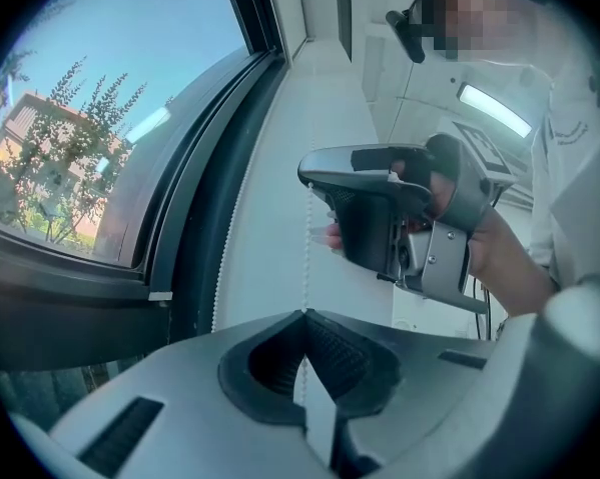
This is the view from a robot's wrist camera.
- Estimate depth: the spot at pixel 174,219. Answer in metres.
- ~0.152 m
- Estimate depth: the spot at pixel 357,118. Answer in metres.
- ~0.236 m
- Estimate depth: the spot at pixel 374,294. Answer in metres.
- ~0.158 m
